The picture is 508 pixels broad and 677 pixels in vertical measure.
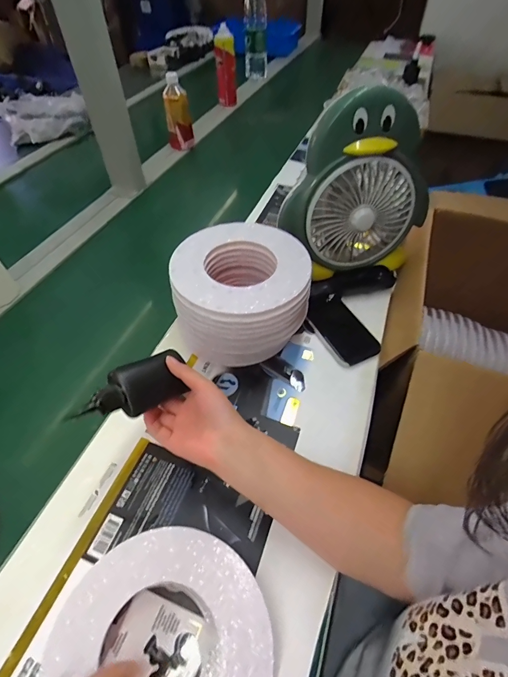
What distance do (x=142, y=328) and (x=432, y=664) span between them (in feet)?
2.12

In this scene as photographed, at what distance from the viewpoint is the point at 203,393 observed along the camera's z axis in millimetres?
377

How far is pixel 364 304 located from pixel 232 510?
0.39 m

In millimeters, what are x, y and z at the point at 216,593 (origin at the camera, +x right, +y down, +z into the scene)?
(-36, 243, 339)

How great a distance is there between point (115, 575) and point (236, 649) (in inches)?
5.30

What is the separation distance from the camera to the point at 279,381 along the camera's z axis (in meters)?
0.54

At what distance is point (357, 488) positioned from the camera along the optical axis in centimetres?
37.9

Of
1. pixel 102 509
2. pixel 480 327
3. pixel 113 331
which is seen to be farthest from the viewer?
pixel 480 327

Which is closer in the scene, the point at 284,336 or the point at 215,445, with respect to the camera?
the point at 215,445

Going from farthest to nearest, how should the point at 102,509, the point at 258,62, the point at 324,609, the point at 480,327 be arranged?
the point at 258,62
the point at 480,327
the point at 102,509
the point at 324,609

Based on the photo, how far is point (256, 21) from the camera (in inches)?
59.19

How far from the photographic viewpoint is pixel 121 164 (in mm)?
878

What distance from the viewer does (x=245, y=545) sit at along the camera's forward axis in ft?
1.30

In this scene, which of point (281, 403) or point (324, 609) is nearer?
point (324, 609)

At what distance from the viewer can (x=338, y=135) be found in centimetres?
53.0

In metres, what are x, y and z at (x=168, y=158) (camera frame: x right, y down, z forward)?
(-0.265, -0.557, 1.102)

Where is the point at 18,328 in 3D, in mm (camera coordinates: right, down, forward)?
(-419, -18, 632)

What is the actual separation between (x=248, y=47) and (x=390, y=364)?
160.0 cm

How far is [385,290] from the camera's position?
25.83 inches

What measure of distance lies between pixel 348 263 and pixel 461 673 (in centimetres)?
55.7

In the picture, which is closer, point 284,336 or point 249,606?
point 249,606

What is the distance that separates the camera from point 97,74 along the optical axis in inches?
29.41

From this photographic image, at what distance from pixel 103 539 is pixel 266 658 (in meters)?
0.21
